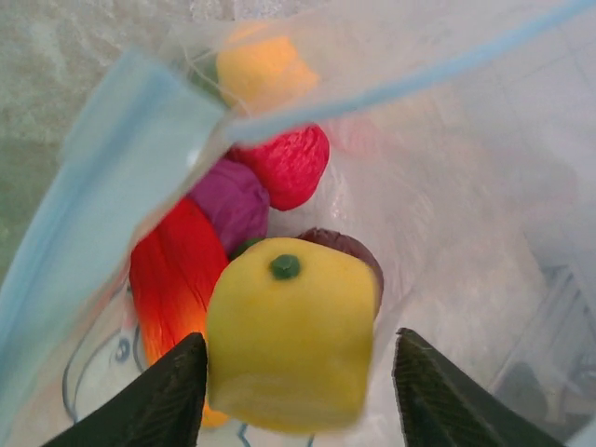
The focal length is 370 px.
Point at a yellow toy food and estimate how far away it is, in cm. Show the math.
Position in the image: (291, 345)
Opposite edges: (206, 324), (372, 347)
Size in the image = sqrt((372 - 206)**2 + (347 - 324)**2) = 168 px
True size ~ 4.5 cm
Depth = focal length * true size / size in the image = 370 * 4.5 / 168 = 9.9 cm
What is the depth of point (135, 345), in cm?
22.5
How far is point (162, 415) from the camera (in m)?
0.068
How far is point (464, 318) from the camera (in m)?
0.397
